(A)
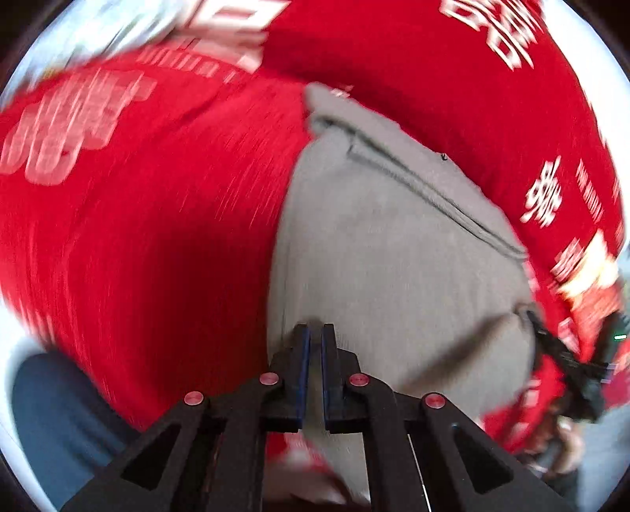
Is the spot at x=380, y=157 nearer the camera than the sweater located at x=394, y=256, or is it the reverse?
The sweater located at x=394, y=256.
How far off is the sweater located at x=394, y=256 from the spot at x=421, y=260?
About 3.0 cm.
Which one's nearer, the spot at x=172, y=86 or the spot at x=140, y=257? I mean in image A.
The spot at x=140, y=257.
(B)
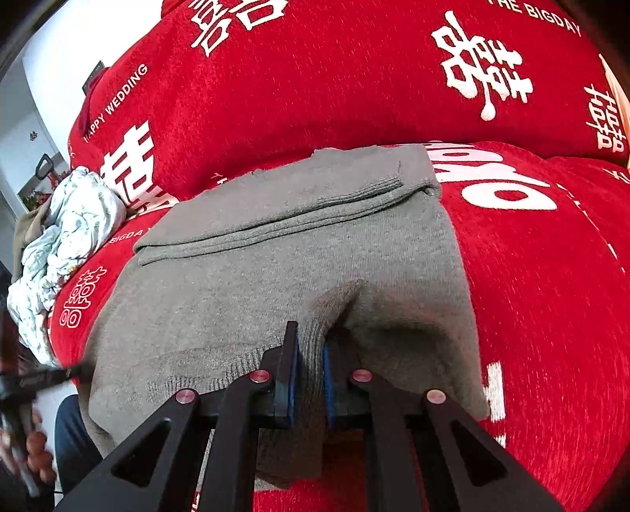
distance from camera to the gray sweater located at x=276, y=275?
About 18.2 cm.
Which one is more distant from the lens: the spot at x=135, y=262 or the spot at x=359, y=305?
The spot at x=135, y=262.
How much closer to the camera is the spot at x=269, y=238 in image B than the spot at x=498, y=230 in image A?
8.1 cm.
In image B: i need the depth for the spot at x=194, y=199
About 39.2 cm.
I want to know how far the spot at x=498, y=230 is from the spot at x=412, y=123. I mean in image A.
About 26.8 cm.
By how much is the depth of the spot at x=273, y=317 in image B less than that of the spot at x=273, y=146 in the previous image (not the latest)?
3.2 cm.
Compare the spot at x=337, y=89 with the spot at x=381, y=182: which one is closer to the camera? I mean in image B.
The spot at x=381, y=182.
